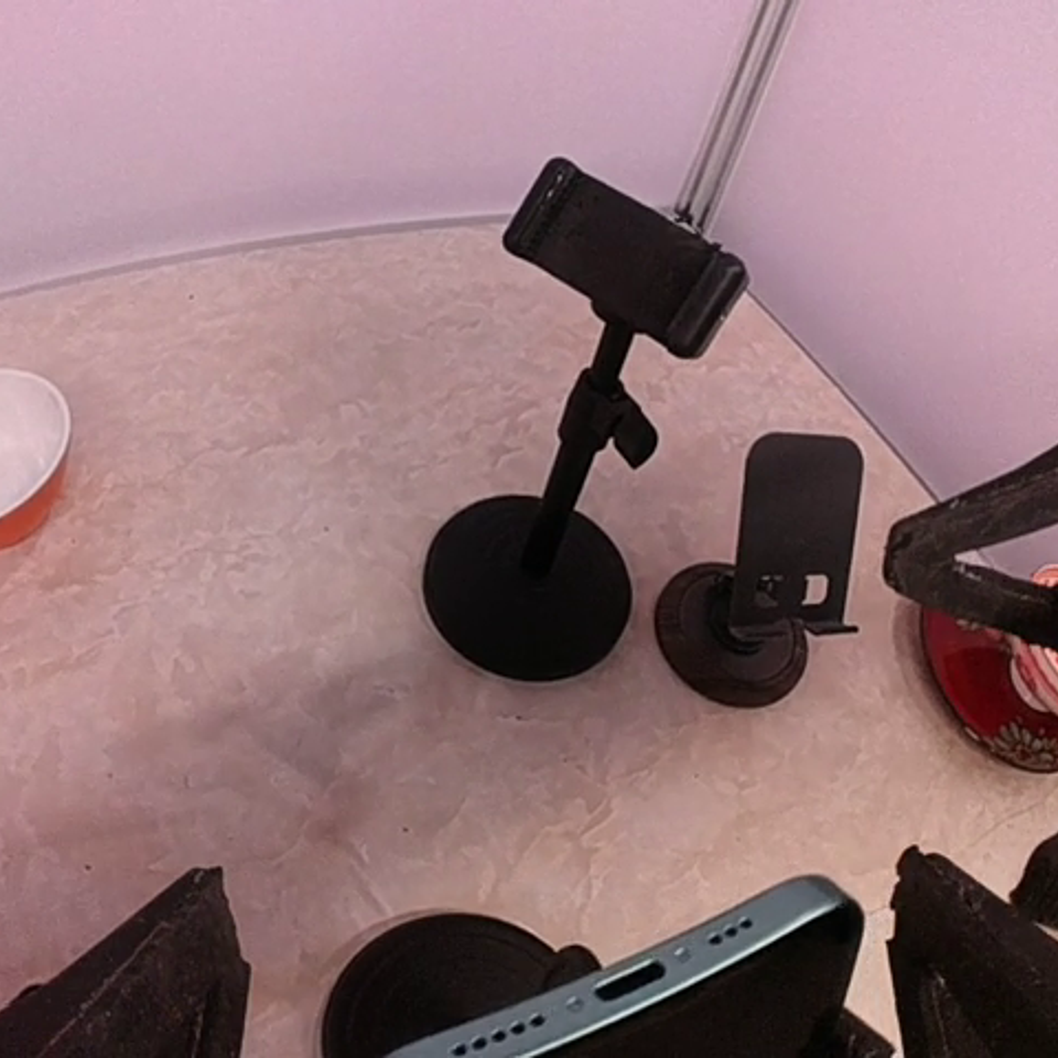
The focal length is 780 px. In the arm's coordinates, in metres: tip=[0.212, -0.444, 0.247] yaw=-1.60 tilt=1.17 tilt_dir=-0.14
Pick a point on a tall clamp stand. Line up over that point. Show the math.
Tall clamp stand: at (525, 589)
Going straight down, the gripper lands at: (412, 1019)
Error right in the picture ≈ 0.043 m
Error up in the picture ≈ 0.215 m
Picture right, in the arm's axes = (cos(yaw), sin(yaw)) = (cos(-1.60), sin(-1.60)) = (-0.029, -1.000)
Picture up, in the arm's axes = (-sin(yaw), cos(yaw)) = (1.000, -0.029)
Move = error right × picture right + error up × picture up = 0.043 × (-0.029, -1.000) + 0.215 × (1.000, -0.029) = (0.214, -0.049) m
Goal = tip + move = (0.212, -0.444) + (0.214, -0.049) = (0.426, -0.493) m
Length of the move = √(0.214² + (-0.049)²) = 0.220 m
Lined up before moving (within 0.02 m)? 0.220 ≥ 0.02, so no
